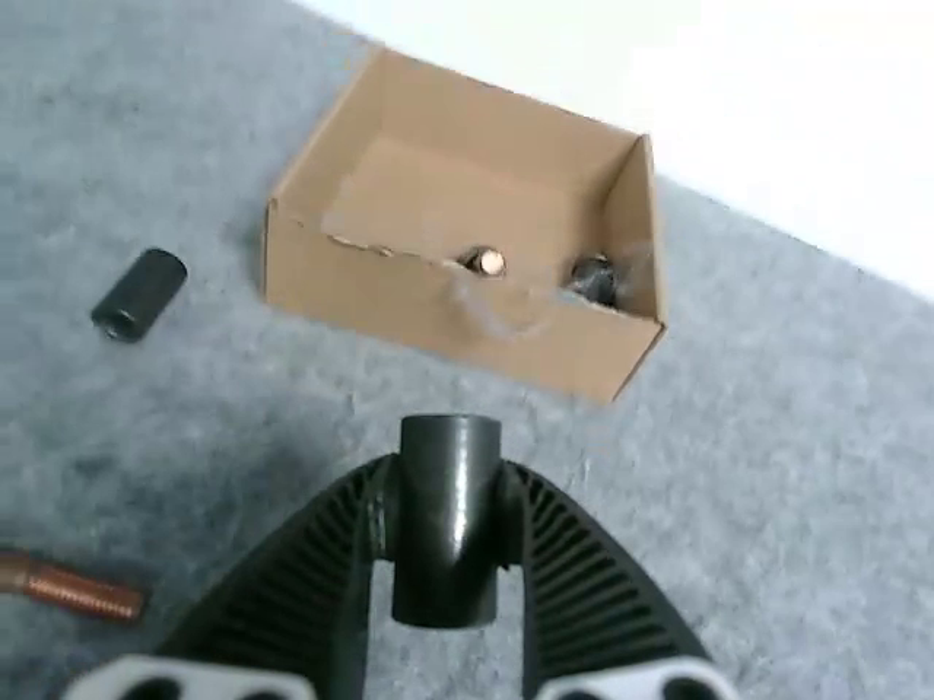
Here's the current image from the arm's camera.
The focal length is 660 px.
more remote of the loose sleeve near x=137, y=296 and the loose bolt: The loose sleeve.
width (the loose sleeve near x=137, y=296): 0.018 metres.
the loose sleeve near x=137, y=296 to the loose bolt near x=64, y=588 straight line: 0.100 metres.
